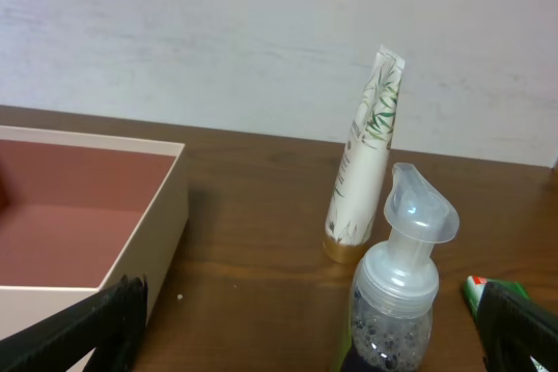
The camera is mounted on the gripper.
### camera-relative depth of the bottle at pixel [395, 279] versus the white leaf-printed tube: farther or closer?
Closer.

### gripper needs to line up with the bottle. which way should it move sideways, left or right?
Right.

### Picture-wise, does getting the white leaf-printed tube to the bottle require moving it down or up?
Down.

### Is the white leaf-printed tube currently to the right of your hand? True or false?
True.

